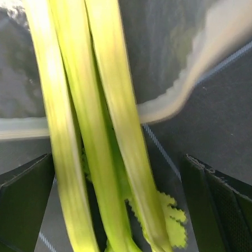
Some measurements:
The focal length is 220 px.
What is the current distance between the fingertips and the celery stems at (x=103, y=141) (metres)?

0.027 m.

